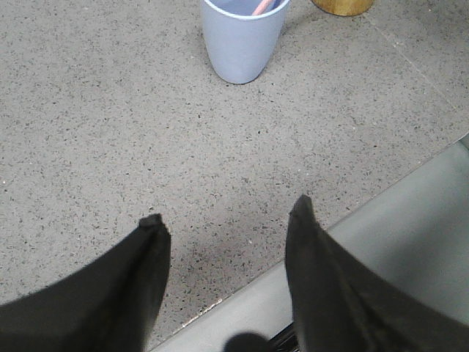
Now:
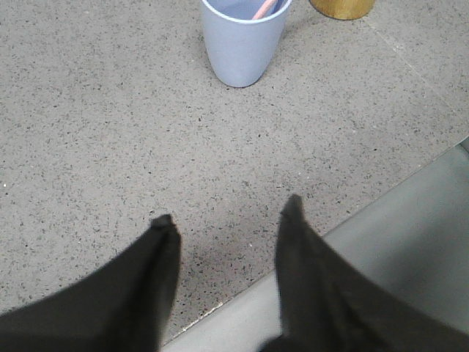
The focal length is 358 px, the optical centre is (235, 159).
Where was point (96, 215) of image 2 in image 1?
[95, 212]
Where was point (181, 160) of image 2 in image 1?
[180, 157]
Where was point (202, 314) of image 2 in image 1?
[202, 310]
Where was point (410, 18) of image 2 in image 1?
[410, 14]
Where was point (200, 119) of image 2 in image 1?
[199, 116]
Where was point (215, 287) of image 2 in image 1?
[214, 284]
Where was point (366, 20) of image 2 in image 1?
[366, 16]
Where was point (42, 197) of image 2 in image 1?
[41, 194]
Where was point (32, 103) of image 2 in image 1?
[31, 99]
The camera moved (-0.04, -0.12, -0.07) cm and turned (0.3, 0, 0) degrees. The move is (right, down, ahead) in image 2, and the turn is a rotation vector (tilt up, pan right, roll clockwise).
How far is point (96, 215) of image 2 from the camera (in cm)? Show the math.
Match in image 1: (95, 212)
Lens distortion: small
With the camera's turn undone = (95, 212) rotated by (-0.3, 0, 0) degrees = (95, 214)
Disparity in x = 95 − 96 = -1 px, too small to triangulate
Depth ≈ 31.7 cm
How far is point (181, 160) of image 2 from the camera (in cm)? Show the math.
Match in image 1: (180, 157)
Lens distortion: small
With the camera's turn undone = (180, 157) rotated by (-0.3, 0, 0) degrees = (180, 159)
Disparity in x = 180 − 181 = -1 px, too small to triangulate
Depth ≈ 34.2 cm
